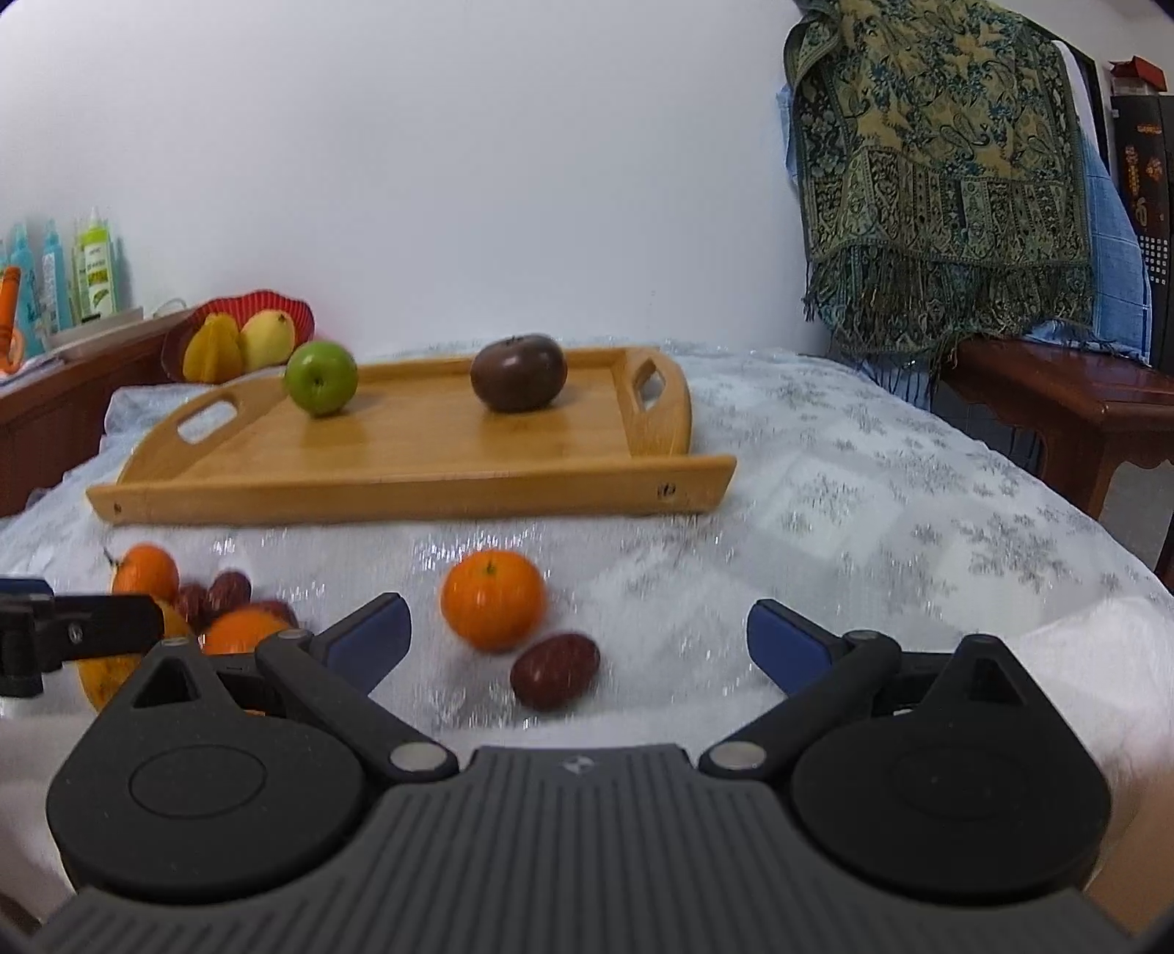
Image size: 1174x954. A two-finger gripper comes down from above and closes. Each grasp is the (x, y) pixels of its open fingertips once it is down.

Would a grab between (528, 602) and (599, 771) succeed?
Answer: No

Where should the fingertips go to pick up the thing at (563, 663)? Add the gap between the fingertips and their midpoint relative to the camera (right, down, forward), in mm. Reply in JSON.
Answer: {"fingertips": [[473, 715], [630, 633]], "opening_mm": 62, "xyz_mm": [-7, 66, 167]}

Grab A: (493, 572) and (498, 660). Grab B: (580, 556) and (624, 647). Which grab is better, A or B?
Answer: A

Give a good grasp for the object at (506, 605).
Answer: [[387, 616], [605, 598]]

